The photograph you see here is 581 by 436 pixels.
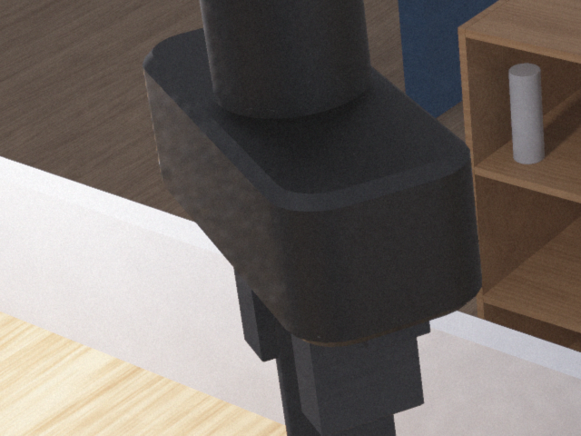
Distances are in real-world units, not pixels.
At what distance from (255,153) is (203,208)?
5.5 cm

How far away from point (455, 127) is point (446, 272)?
270.1 cm

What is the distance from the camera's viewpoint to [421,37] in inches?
127.68

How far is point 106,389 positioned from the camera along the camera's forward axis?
1301 mm

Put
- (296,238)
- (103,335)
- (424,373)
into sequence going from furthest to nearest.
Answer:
(103,335)
(424,373)
(296,238)

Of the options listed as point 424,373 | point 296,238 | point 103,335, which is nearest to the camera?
point 296,238

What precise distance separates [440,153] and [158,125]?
0.403 feet

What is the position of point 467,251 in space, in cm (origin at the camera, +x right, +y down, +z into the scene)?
(4.9, 0.9, 59.9)

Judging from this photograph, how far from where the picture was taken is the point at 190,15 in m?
3.758

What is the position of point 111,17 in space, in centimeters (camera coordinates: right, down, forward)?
(-31.6, -35.2, 378.6)

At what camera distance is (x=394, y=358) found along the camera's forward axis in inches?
25.44

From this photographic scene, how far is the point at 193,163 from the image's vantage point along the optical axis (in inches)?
25.57

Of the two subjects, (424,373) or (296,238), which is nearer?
(296,238)

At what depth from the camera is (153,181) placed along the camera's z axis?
3231mm

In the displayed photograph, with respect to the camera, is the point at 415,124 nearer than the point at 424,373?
Yes

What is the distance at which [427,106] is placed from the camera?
10.825ft

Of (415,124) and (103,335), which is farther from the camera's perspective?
(103,335)

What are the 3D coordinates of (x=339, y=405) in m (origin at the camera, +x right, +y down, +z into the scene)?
(0.015, 0.056, 0.645)

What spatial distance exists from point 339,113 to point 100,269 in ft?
2.279

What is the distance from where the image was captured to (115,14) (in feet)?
12.461

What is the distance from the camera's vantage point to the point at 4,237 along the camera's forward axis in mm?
1353

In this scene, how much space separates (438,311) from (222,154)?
7.6 centimetres

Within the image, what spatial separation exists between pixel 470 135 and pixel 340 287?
4.557 feet
